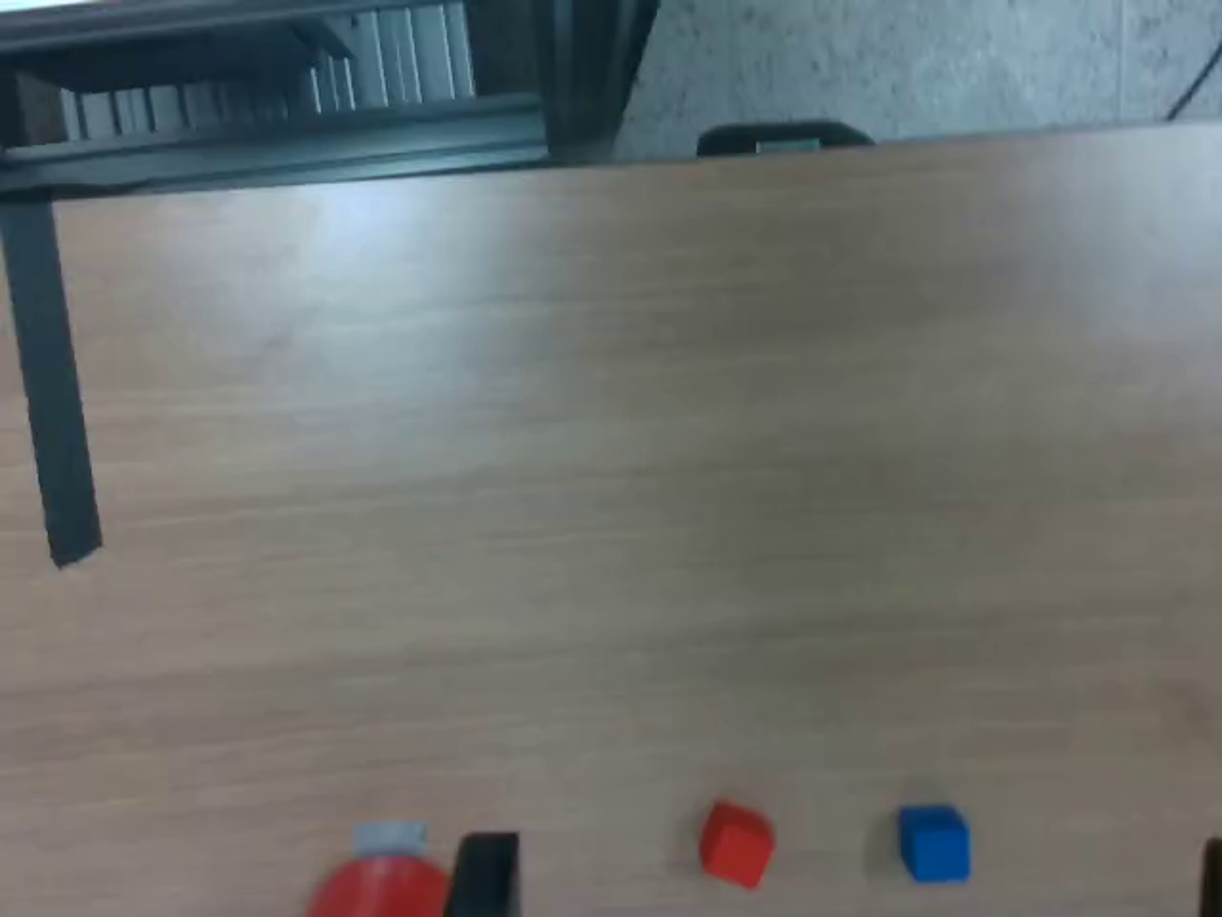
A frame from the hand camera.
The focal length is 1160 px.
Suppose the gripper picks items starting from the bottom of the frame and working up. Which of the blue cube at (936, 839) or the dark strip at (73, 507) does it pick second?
The dark strip.

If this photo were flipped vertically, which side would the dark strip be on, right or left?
Left.

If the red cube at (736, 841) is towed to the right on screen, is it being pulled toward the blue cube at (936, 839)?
Yes.

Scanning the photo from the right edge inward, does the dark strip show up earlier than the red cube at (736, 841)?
No.

